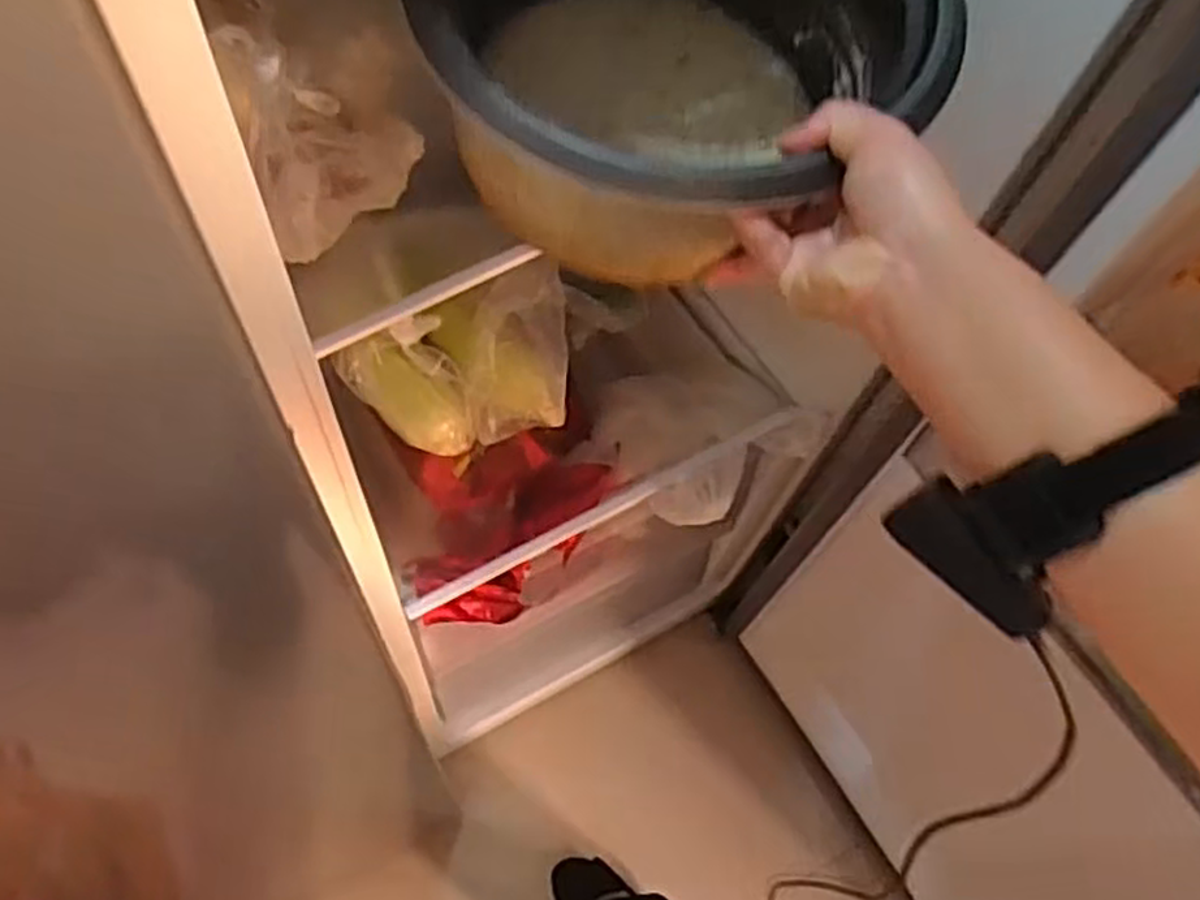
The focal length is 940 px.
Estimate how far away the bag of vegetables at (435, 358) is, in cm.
83.0
